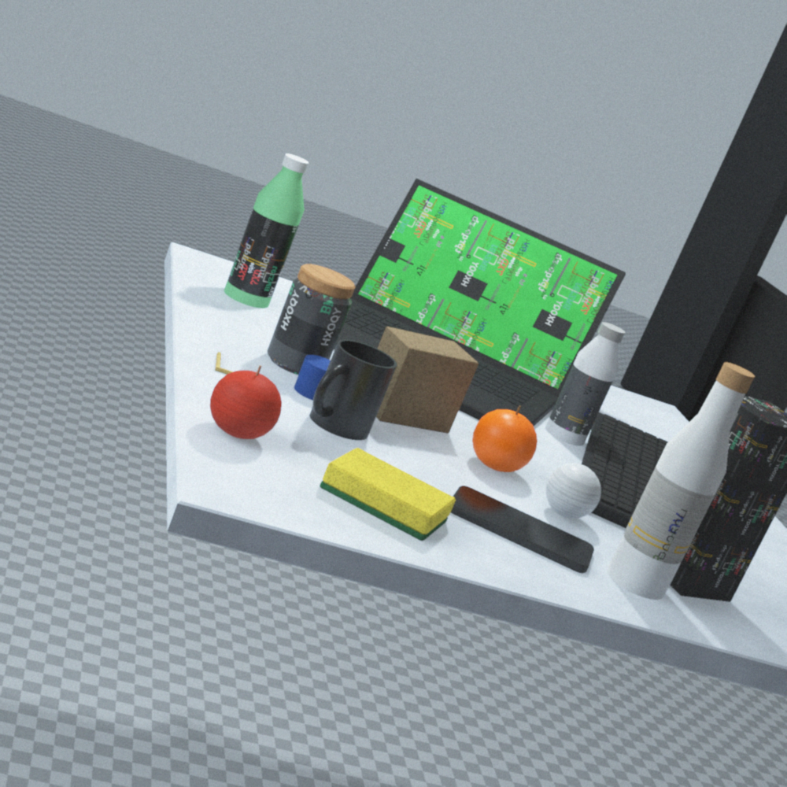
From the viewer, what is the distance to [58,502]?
256.0 cm

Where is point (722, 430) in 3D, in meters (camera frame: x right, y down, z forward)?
(0.303, 0.034, 1.254)

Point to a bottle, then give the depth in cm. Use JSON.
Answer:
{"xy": [586, 387], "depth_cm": 163.7}

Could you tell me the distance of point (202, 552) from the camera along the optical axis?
259.4 cm

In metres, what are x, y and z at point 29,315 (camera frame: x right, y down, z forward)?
(-0.910, -0.194, 3.412)

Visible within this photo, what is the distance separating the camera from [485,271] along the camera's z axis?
1.848 metres

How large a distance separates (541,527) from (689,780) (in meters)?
1.346

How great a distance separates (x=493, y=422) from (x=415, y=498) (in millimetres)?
235

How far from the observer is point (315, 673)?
2.339m

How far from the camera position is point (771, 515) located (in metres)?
1.334

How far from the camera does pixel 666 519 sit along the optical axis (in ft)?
4.160

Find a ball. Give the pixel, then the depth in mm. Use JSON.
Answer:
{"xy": [573, 490], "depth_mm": 1382}

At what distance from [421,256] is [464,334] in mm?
129

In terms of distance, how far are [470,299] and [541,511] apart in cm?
50.6

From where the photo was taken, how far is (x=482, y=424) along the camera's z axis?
145.1cm

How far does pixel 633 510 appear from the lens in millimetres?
1472

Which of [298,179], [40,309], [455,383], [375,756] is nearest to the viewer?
[455,383]

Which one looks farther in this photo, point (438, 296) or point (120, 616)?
point (120, 616)
